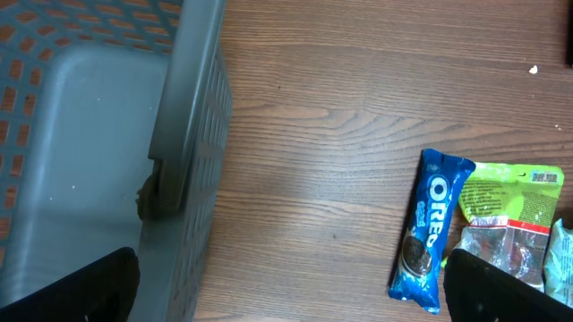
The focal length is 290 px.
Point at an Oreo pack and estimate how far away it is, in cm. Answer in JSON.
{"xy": [446, 169], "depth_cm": 36.4}
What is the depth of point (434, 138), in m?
0.396
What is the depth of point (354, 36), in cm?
39.7
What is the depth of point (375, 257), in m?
0.390
